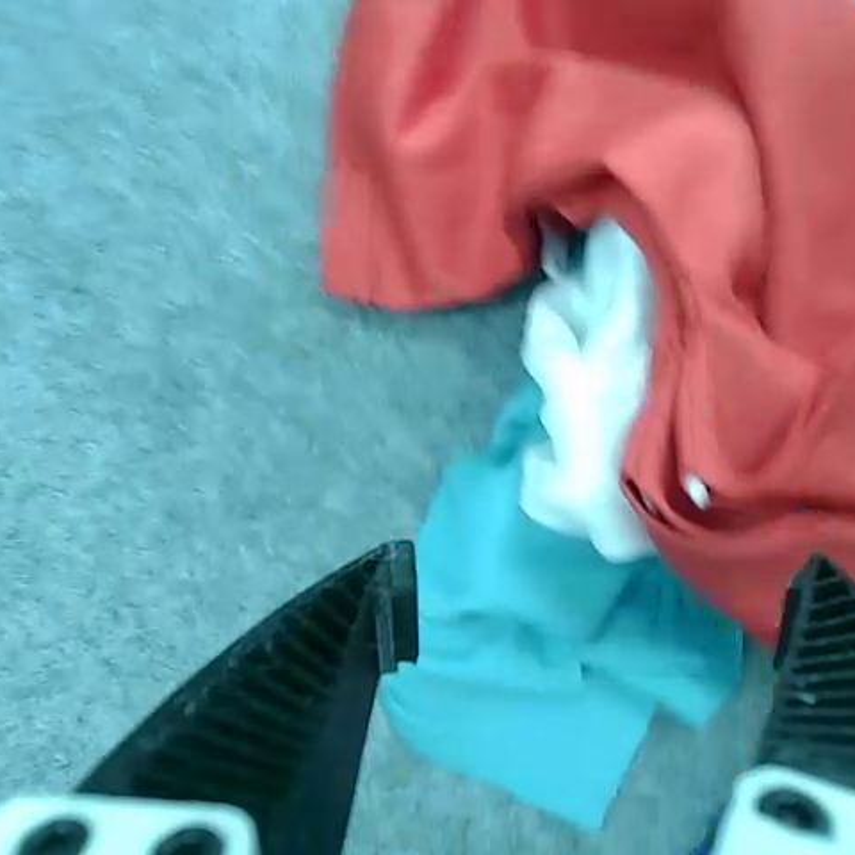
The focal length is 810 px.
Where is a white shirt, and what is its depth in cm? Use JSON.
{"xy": [592, 394], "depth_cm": 21.6}
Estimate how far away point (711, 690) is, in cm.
26.2
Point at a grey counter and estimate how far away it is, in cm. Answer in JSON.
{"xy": [104, 357], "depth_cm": 27.1}
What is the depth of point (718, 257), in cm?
20.8
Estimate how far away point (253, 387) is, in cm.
27.4
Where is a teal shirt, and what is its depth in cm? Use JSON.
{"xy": [565, 677], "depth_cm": 26.6}
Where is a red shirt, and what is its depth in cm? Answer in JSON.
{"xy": [761, 268], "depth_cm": 21.8}
